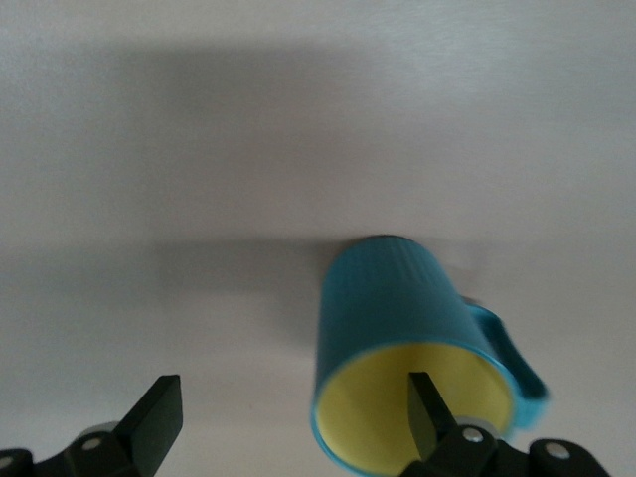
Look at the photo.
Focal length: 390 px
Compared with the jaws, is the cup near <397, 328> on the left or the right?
Right, that's it.

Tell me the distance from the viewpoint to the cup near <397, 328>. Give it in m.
It's about 0.139 meters away.

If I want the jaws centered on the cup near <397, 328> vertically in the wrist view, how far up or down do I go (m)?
Looks like 0.030 meters up.

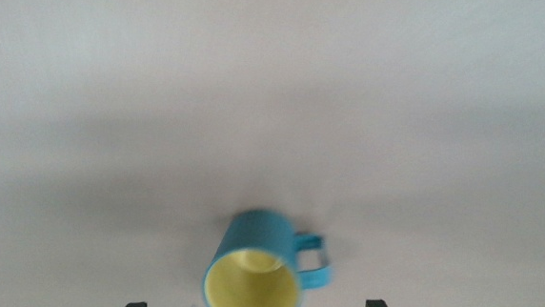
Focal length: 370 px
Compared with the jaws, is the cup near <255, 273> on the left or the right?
Left, that's it.

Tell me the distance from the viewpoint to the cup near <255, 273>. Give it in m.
It's about 0.382 meters away.

